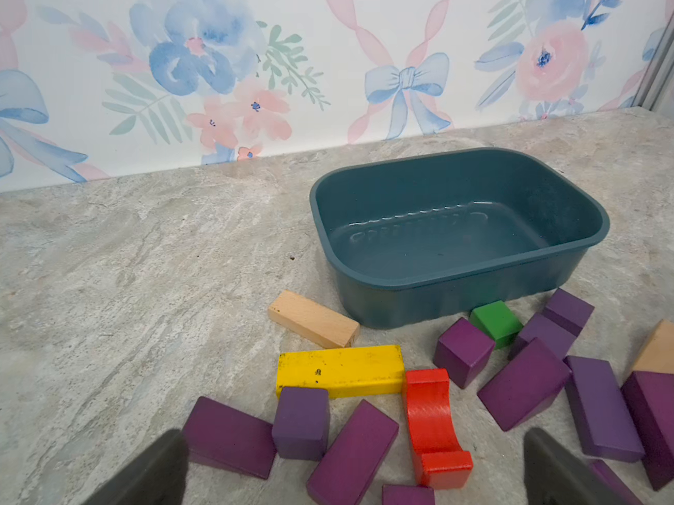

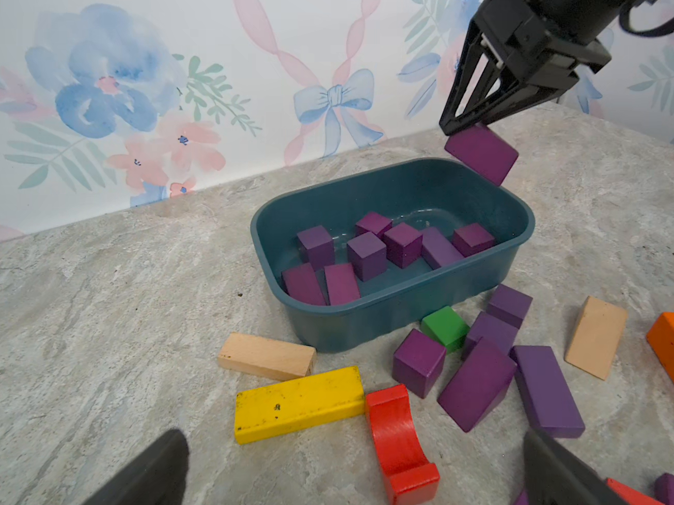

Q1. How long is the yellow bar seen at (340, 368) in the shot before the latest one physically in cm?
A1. 9.0 cm.

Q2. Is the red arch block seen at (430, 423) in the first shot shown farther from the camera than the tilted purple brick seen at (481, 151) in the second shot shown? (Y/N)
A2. N.

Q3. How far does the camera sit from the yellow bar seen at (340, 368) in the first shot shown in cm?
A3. 24.6 cm.

